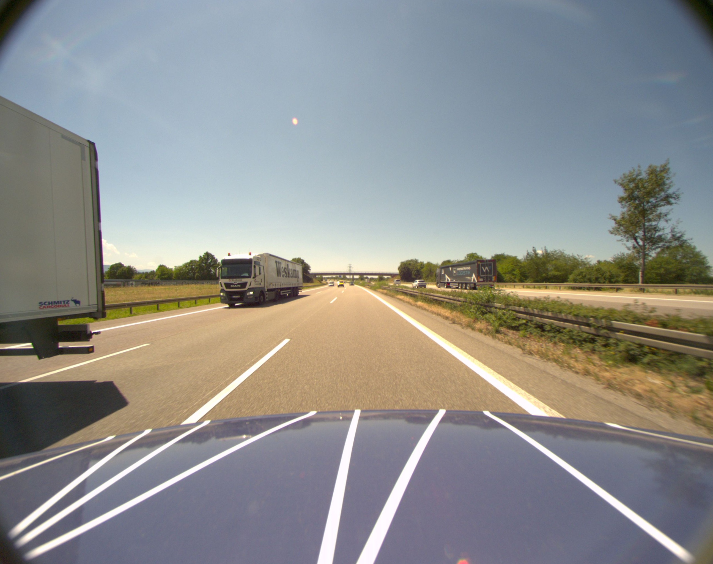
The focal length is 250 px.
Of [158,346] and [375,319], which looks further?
[375,319]

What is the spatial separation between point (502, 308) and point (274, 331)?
293 inches

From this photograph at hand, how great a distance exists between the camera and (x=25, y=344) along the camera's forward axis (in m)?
4.52

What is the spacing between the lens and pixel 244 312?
14.8 meters

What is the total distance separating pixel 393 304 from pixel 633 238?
24.0 m

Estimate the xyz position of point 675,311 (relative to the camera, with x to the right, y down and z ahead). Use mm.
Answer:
(14401, 1187, 11363)

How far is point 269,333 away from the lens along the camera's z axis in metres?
8.47

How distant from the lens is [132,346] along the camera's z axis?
280 inches

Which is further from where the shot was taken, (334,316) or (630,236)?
(630,236)

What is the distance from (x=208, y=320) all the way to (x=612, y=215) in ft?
119

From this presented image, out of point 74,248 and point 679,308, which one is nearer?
point 74,248

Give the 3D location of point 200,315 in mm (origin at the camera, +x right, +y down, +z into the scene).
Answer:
(-8900, 1733, 14203)

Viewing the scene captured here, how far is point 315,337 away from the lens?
298 inches

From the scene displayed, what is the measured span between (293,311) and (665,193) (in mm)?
32269

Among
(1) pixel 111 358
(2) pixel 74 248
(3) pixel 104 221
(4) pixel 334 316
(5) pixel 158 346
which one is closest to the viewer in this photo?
(2) pixel 74 248

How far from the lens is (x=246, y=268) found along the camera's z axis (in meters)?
19.4

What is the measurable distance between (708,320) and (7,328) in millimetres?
18056

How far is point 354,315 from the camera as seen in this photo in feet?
39.8

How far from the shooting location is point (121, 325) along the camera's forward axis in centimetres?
1150

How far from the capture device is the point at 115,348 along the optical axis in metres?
7.04

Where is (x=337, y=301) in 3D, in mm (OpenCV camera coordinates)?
(-1727, 1377, 20695)

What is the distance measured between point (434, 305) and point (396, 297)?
338 inches

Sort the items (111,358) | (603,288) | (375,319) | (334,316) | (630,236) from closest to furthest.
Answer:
(111,358), (375,319), (334,316), (630,236), (603,288)
